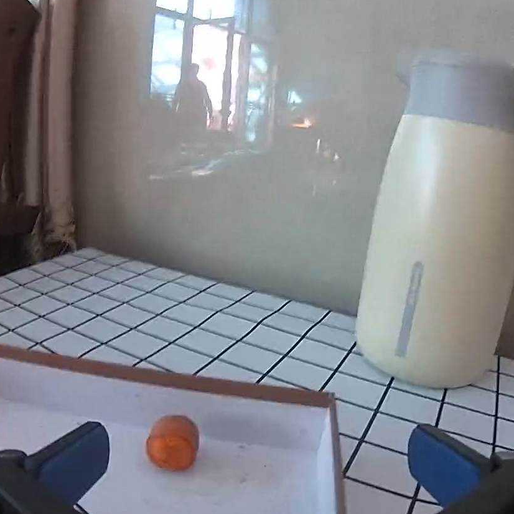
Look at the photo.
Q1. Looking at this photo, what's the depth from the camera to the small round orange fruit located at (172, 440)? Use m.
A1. ~0.249 metres

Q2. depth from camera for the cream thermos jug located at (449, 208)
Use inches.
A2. ~12.4 inches

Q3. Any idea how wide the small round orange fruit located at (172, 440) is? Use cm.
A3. ~3.0 centimetres

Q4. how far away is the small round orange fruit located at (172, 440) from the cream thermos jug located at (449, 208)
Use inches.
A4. ~9.8 inches

